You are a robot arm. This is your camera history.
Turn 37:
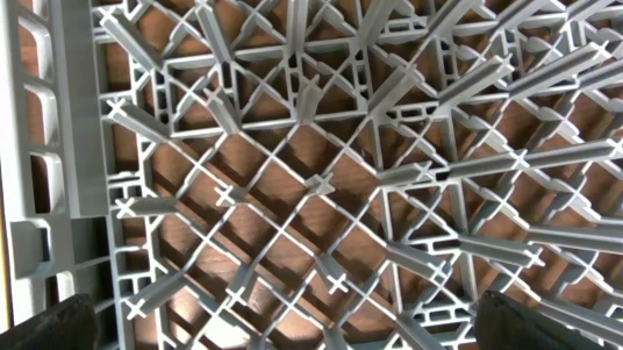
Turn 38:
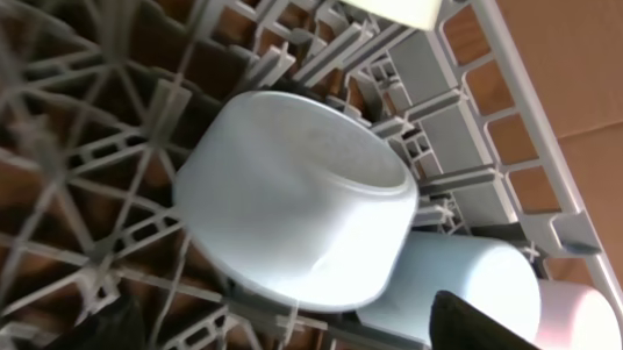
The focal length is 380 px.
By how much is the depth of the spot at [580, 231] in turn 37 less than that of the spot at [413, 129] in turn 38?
6.5 centimetres
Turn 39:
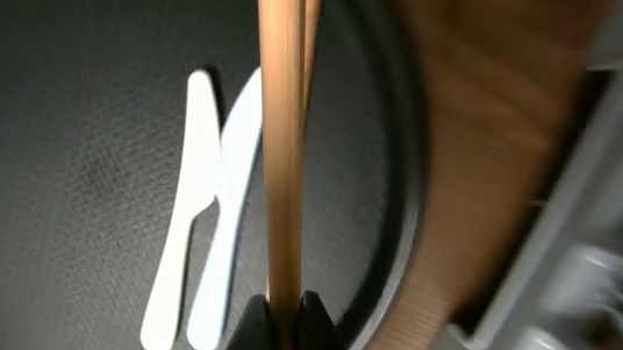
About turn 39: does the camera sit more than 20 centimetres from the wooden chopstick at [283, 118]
no
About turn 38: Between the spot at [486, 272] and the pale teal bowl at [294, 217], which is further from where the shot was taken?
the spot at [486, 272]
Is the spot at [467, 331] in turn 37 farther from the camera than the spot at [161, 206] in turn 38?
yes
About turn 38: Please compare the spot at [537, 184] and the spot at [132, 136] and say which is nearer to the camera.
the spot at [132, 136]
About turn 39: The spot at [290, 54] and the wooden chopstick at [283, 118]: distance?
1.2 centimetres
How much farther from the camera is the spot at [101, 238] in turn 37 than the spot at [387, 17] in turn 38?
6.4 centimetres
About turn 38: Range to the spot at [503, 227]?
29.7 centimetres
